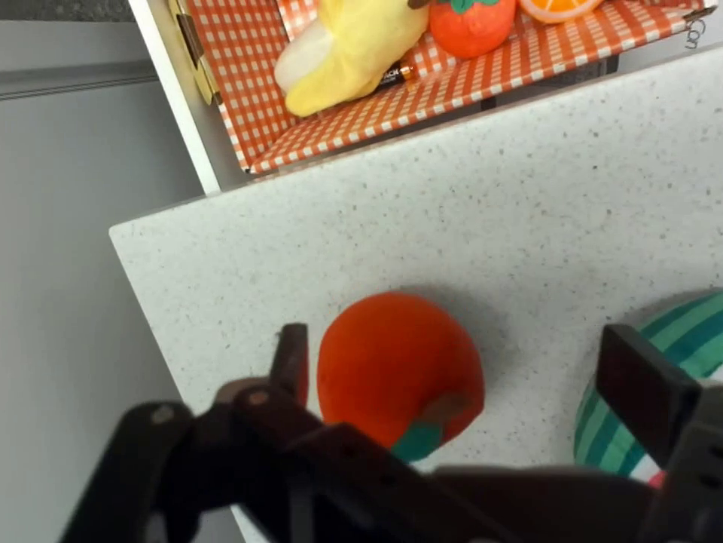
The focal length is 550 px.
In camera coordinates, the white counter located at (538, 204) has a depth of 10.1 in.
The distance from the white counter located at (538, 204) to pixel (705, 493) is 7.4 in.
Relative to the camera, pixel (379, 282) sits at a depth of 11.6 in.
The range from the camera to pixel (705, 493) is 3.3 in.
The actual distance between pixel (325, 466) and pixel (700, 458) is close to 2.4 in.
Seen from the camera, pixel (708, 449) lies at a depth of 3.7 in.
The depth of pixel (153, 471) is 3.6 in.
